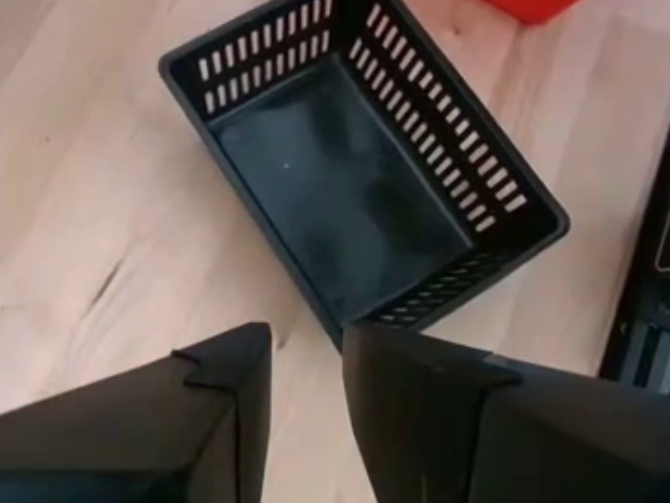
For pixel <667, 43> versus pixel <58, 207>, the deeper object is pixel <667, 43>.
For pixel <555, 386> versus pixel <594, 172>, the deeper object is pixel <594, 172>.
The camera sees pixel <469, 226> at a depth of 0.317 m.
From the viewpoint of this photo, pixel <626, 373> is 0.313 m away.
The depth of pixel <341, 259> is 0.306 m.
